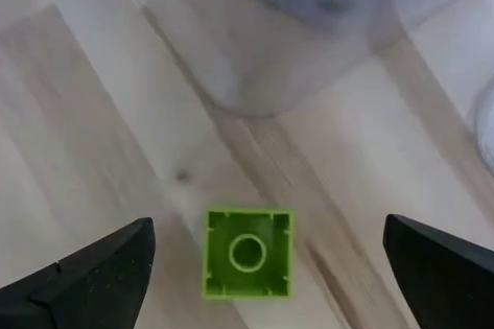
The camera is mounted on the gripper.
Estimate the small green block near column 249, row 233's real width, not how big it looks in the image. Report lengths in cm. roughly 3.1 cm
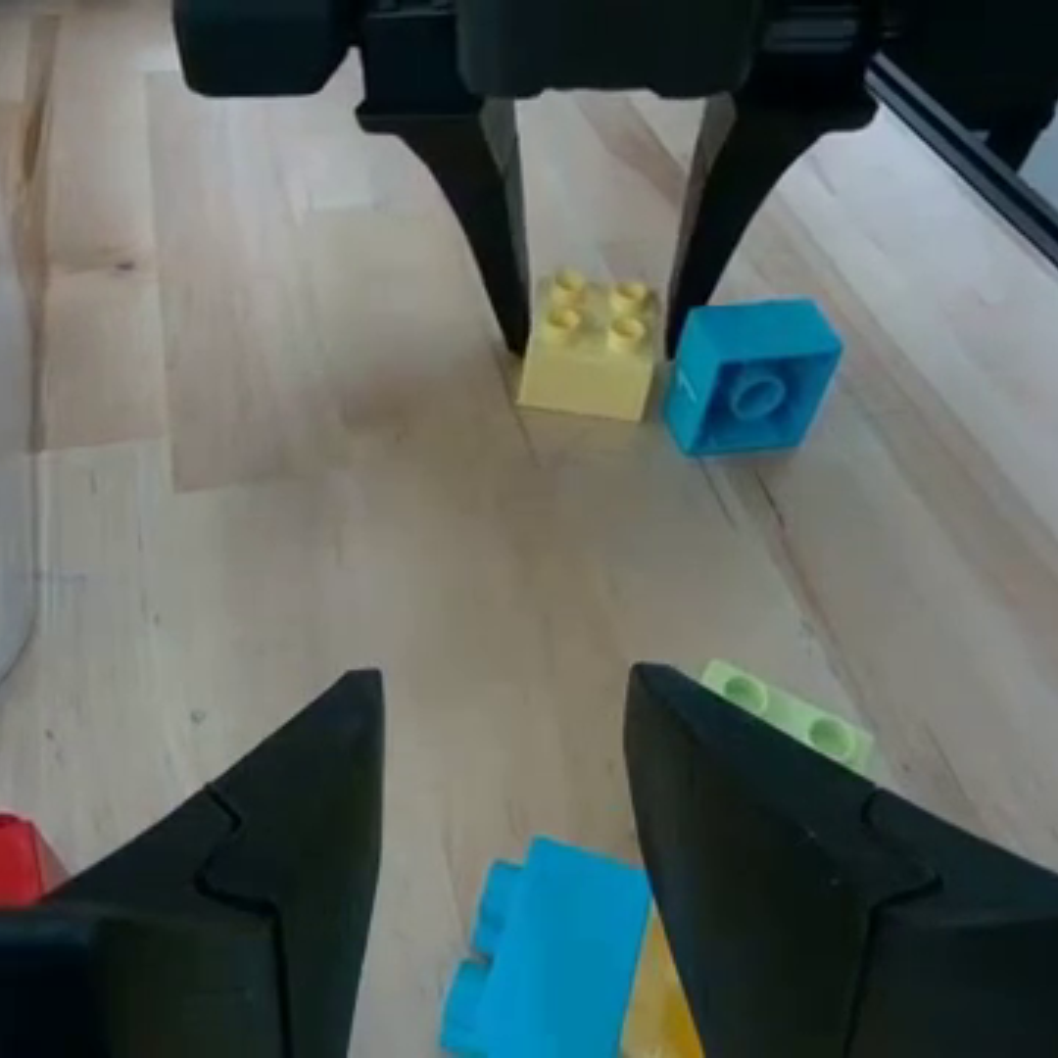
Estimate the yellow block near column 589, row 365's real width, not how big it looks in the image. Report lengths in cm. roughly 3.0 cm
